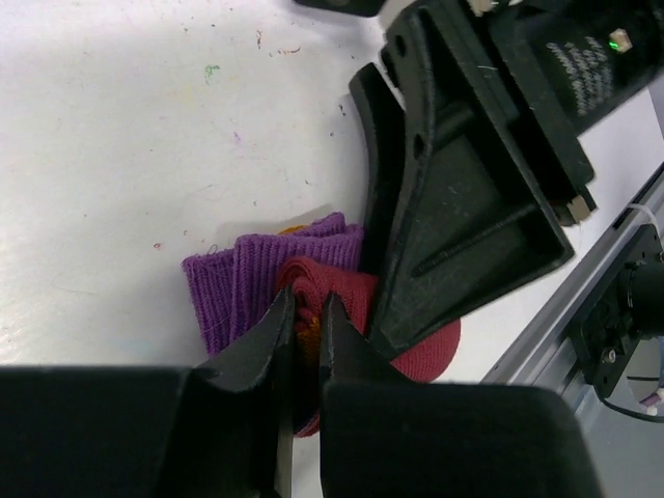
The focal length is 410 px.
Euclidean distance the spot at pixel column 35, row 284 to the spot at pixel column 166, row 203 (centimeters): 5
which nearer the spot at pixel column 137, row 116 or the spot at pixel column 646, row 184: spot at pixel column 137, row 116
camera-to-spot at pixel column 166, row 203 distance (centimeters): 16
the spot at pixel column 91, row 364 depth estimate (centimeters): 14
